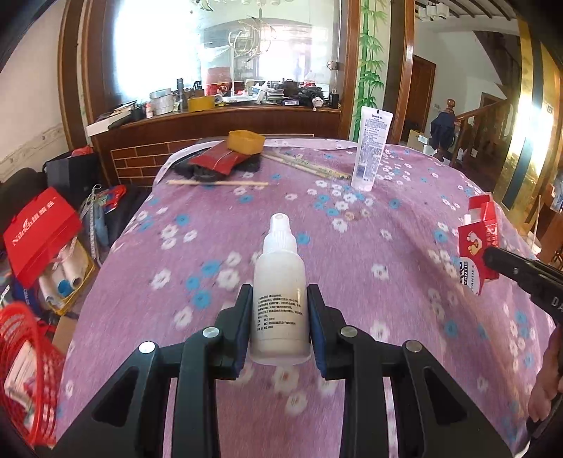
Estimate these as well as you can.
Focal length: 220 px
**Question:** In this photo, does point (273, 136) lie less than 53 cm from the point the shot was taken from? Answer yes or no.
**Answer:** no

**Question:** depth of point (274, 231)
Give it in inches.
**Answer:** Approximately 5.7 in.

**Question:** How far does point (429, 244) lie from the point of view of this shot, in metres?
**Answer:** Around 0.278 m.

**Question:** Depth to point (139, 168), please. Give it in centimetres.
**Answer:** Roughly 82.8 cm from the viewpoint.

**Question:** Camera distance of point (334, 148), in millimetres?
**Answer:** About 561 mm.

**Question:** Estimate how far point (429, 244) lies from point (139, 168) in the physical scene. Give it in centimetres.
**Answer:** About 109.8 cm.

